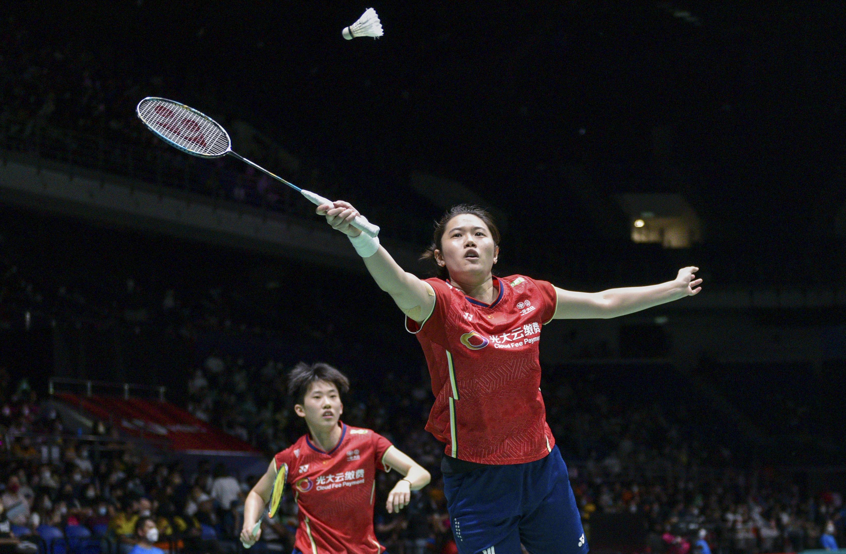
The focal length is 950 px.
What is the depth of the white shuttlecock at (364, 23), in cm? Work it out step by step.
Edge pixels: (341, 31), (383, 31)
Physical span ≈ 20.9 cm
Span in the image = 383 - 341 = 42 px
Depth = focal length × physical span / span in the image = 950 × 20.9 / 42 = 472.7 cm
